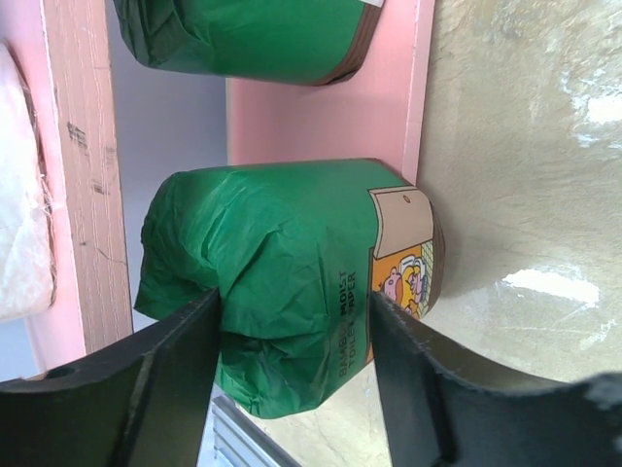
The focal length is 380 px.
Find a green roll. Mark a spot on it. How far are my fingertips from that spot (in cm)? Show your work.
Where the fingertips would meet: at (296, 299), depth ≈ 14.8 cm
Green roll: at (284, 41), depth ≈ 17.7 cm
Ahead = object depth - fingertip depth = 17.7 - 14.8 = 2.9 cm
Right of the fingertips ≈ -0.7 cm
Down from the fingertips ≈ -11.6 cm
Total distance = sqrt(ahead^2 + right^2 + down^2) = sqrt(2.9^2 + (-0.7)^2 + (-11.6)^2) = 12.0 cm
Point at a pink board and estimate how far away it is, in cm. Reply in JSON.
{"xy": [367, 116], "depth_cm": 22.8}
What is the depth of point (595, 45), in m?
0.168
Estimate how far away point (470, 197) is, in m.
0.219
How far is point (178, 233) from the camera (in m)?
0.144
